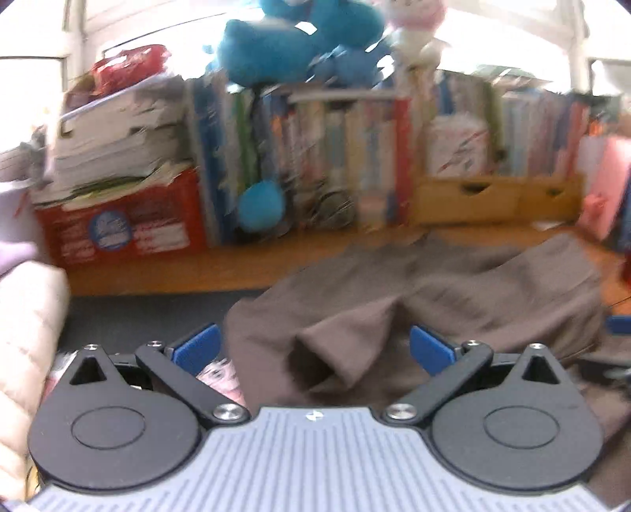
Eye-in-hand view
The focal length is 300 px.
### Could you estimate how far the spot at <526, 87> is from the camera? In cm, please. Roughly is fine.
approximately 44 cm

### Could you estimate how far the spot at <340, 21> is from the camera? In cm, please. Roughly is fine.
approximately 37 cm

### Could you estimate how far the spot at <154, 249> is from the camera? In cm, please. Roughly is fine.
approximately 45 cm

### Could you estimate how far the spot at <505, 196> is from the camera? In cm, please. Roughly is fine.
approximately 49 cm

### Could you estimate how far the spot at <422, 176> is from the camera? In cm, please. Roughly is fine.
approximately 48 cm

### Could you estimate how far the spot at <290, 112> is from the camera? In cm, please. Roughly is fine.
approximately 44 cm

